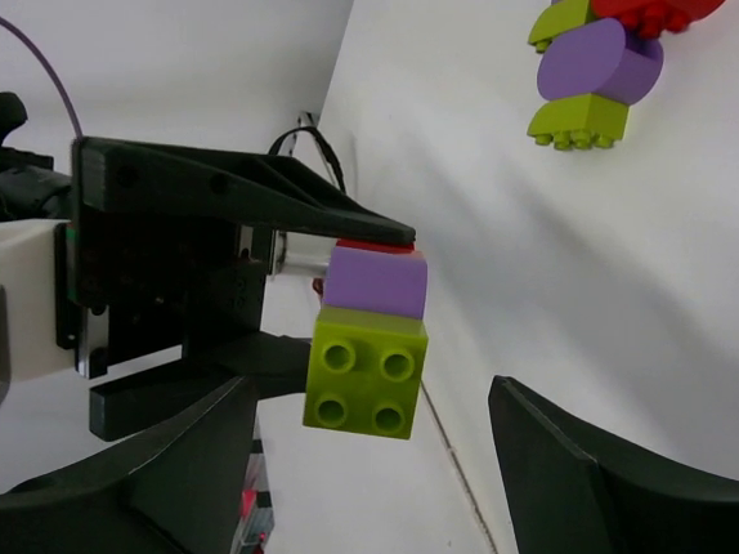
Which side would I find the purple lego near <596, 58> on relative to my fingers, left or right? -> Right
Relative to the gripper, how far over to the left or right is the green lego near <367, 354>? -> Left: 0.1cm
